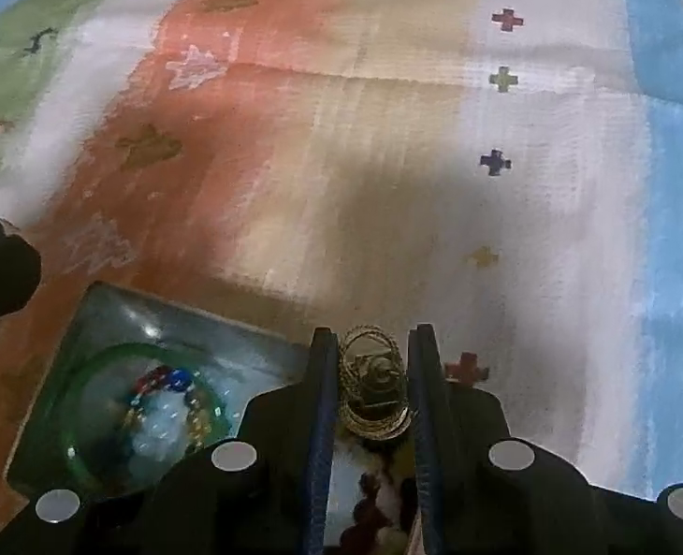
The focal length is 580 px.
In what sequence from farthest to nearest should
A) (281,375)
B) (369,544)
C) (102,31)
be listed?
1. (102,31)
2. (281,375)
3. (369,544)

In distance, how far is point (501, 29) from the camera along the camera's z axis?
0.322m

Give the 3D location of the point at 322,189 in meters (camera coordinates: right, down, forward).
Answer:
(-0.010, -0.044, 0.288)

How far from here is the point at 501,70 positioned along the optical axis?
30.7 cm

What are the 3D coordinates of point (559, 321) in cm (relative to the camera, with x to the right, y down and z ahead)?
(9.6, 2.1, 24.2)

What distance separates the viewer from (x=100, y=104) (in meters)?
0.327

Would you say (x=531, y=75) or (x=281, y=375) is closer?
(x=281, y=375)

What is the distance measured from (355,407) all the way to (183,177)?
209 millimetres

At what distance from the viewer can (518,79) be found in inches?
11.91

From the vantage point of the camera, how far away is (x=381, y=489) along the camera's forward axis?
212mm

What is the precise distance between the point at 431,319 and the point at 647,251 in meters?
0.111

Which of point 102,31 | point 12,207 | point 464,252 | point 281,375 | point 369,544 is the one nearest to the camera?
point 369,544

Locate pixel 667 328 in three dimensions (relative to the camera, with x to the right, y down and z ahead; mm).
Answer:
(148, 27, 233)

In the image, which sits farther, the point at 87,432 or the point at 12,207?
the point at 12,207

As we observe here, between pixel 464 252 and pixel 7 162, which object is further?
pixel 7 162

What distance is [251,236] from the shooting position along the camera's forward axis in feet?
0.917

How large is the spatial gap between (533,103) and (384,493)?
0.710 ft

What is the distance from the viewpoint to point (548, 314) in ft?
0.802

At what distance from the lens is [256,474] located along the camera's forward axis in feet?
0.259

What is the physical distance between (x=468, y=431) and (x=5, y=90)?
15.82 inches

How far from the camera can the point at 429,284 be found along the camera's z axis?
10.19 inches

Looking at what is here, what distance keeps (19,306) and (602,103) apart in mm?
295

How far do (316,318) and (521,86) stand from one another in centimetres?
17.3
